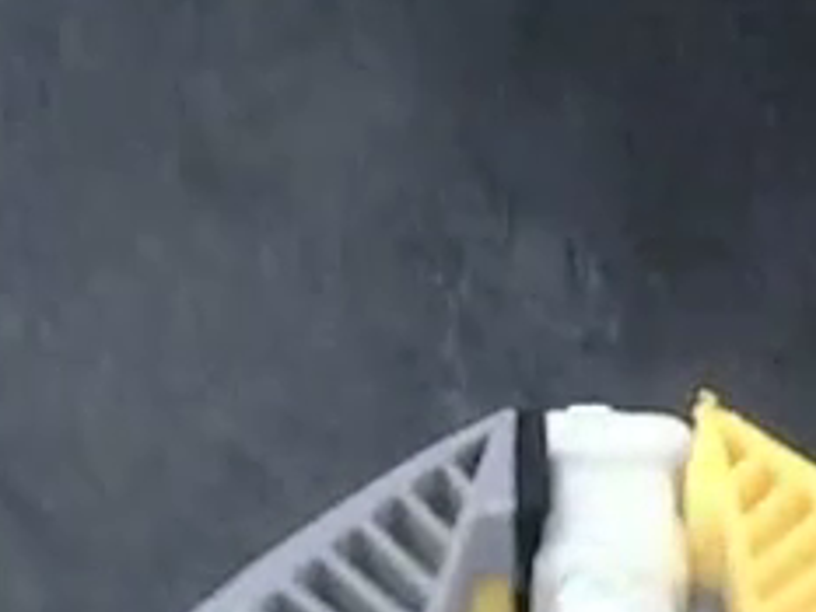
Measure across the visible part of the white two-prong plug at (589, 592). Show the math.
Real size ≈ 1.2 cm
Opposite edges: (530, 583), (689, 607)
Apparent size = √((689 − 530)² + (607 − 583)²) = 161 px
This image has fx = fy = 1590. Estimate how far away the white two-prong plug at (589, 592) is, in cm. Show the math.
Distance = focal length × real size ÷ apparent size = 1590 × 1.2 ÷ 161 = 11.9 cm
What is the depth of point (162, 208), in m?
0.17
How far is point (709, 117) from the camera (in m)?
0.16
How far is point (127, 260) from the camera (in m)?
0.18
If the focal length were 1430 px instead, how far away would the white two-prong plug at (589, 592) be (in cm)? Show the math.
Distance = focal length × real size ÷ apparent size = 1430 × 1.2 ÷ 161 = 10.7 cm
